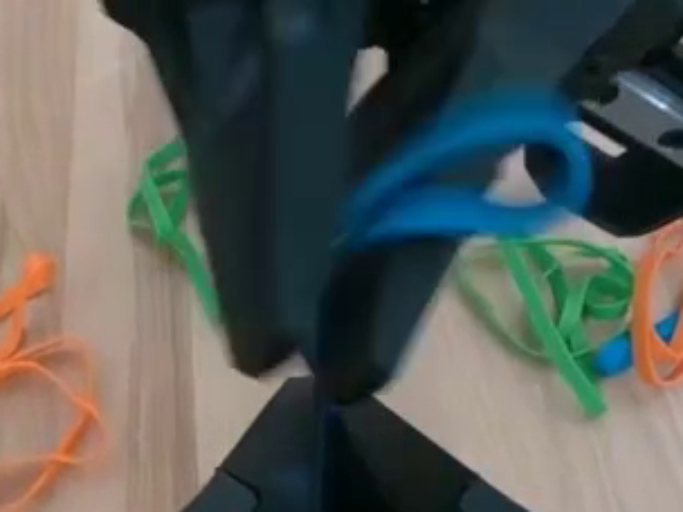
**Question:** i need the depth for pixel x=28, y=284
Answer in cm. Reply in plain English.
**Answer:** Somewhere near 25.2 centimeters.

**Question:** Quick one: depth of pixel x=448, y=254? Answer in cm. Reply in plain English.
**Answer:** I'd estimate 9.3 centimeters.

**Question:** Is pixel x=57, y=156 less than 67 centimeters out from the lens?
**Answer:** yes

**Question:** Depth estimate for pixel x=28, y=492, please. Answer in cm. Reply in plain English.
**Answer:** Maybe 22.1 centimeters.

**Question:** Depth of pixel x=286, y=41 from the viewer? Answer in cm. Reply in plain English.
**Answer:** About 8.6 centimeters from the camera.

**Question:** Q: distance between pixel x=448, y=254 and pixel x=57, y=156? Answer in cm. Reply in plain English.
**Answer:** roughly 23.8 centimeters

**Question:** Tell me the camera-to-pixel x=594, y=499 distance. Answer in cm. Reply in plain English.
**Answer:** 25.2 centimeters or so.

